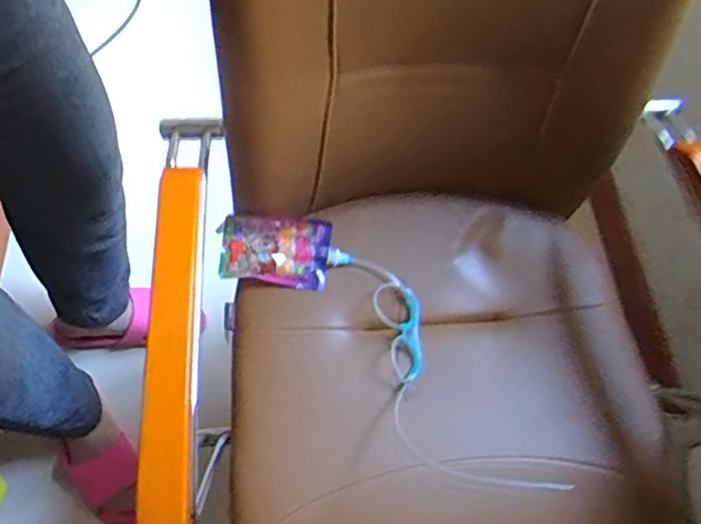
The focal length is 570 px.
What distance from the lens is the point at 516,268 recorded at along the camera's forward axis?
27.78 inches

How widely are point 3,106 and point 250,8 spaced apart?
0.970ft

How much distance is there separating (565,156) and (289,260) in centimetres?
40.0

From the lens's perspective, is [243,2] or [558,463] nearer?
[243,2]

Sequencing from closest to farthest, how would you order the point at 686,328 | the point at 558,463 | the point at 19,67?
the point at 19,67, the point at 558,463, the point at 686,328

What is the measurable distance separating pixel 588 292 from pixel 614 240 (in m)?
0.514

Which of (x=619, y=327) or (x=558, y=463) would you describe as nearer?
(x=558, y=463)

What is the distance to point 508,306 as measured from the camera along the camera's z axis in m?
0.692

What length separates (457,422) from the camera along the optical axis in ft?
2.031

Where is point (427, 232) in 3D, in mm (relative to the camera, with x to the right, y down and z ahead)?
(99, -38, 736)

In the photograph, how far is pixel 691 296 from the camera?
1.025 metres

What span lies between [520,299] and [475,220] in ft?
0.373

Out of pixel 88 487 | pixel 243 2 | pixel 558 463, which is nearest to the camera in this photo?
pixel 243 2

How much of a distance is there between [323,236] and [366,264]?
0.062 m

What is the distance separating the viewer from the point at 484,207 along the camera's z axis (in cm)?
72.5

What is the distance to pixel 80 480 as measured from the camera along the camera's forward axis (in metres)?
0.951

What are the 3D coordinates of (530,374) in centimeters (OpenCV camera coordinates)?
(20.8, 13.0, 65.7)

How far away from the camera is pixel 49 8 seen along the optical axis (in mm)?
549

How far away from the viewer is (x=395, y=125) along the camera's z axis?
0.680 meters

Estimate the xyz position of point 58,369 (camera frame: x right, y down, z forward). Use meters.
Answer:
(-0.421, 0.155, 0.819)

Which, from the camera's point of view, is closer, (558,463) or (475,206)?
(558,463)

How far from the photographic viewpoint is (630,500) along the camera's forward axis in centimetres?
59.3

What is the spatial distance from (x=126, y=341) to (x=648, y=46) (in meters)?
0.936
